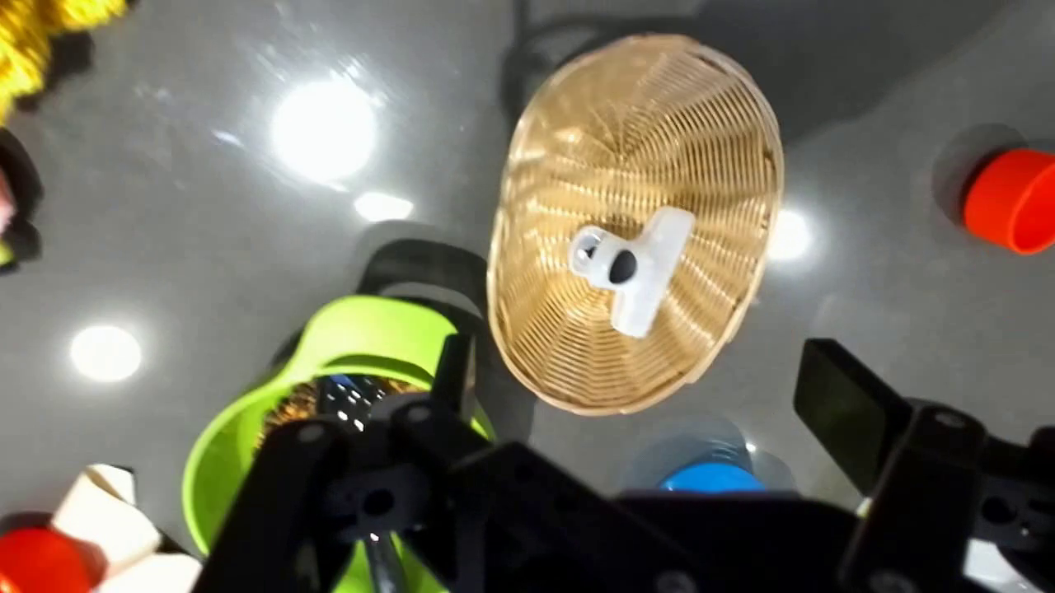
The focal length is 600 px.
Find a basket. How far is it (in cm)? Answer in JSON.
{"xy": [646, 134], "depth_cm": 36.1}
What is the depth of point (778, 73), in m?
0.363
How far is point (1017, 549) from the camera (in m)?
0.114
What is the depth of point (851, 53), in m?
0.361
